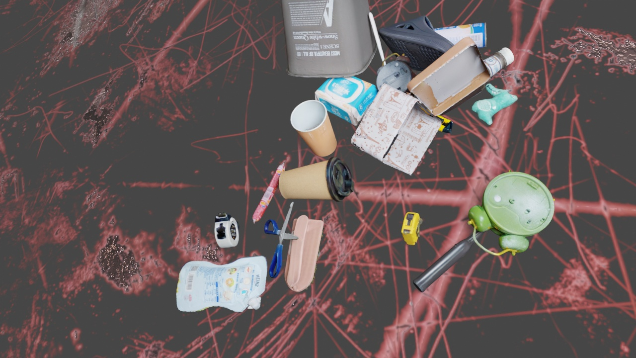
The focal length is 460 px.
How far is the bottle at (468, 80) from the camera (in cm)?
97.0
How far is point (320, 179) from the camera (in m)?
0.91
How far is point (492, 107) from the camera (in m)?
0.93
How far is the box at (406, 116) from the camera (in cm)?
86.2
